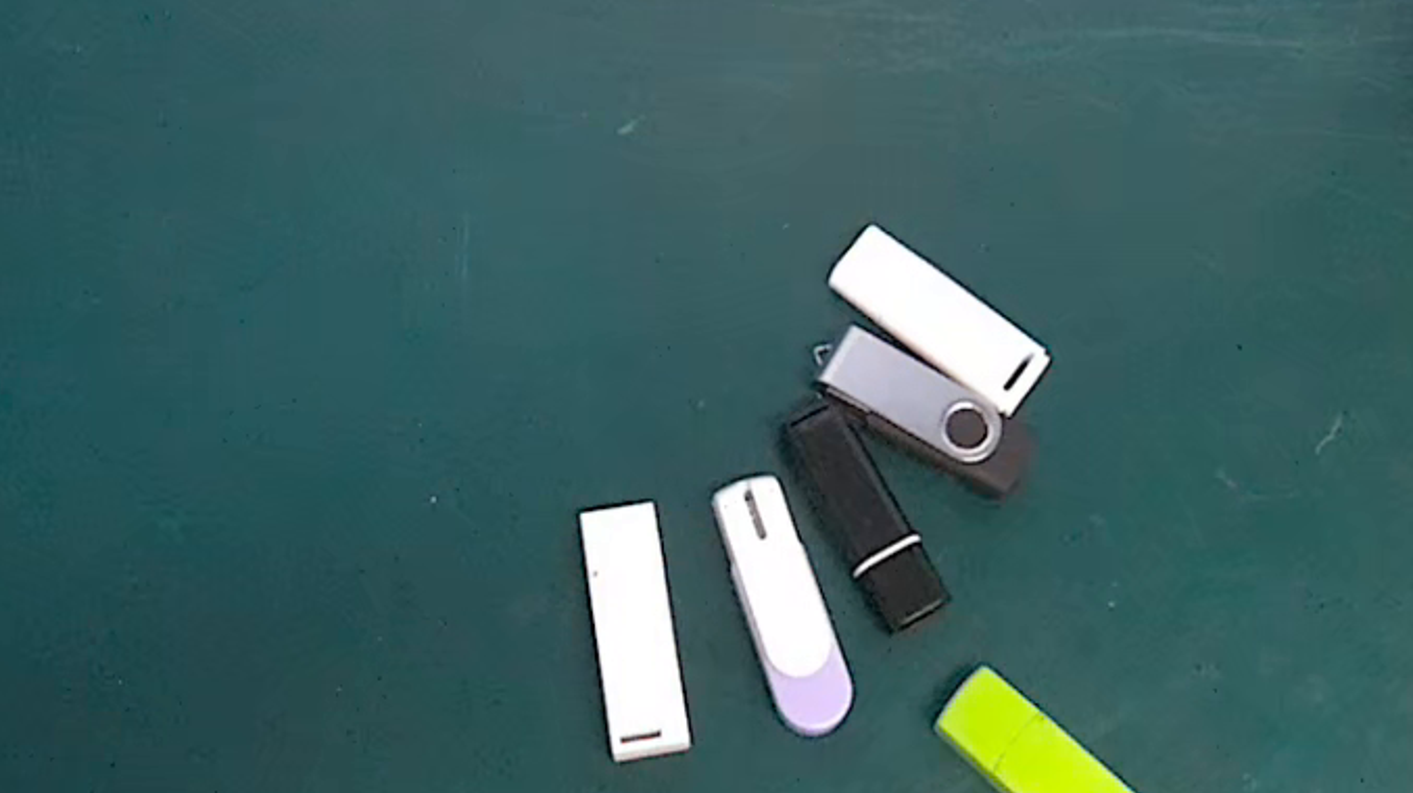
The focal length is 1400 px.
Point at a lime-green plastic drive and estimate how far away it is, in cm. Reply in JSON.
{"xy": [1004, 735], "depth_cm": 31.7}
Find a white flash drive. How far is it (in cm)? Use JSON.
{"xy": [810, 683], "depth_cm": 31.5}
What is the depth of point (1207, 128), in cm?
36.6
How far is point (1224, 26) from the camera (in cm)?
37.5
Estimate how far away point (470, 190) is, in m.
0.352
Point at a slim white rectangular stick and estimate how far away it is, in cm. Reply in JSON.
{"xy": [614, 535], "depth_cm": 32.5}
